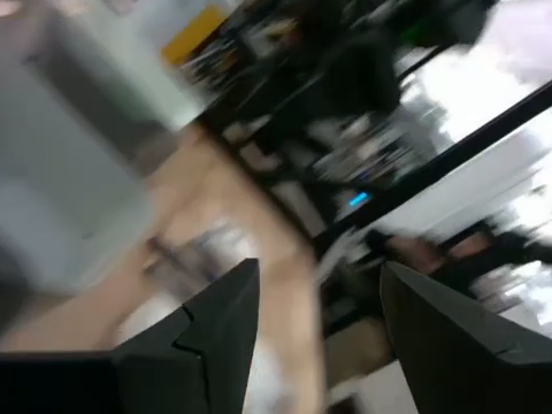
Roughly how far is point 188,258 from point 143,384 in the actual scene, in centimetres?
35.0 cm
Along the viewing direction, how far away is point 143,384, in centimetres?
4.0 cm
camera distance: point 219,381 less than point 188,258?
Yes
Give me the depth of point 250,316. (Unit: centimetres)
9.0 cm
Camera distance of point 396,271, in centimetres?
9.5 cm
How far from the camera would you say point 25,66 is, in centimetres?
28.7 cm
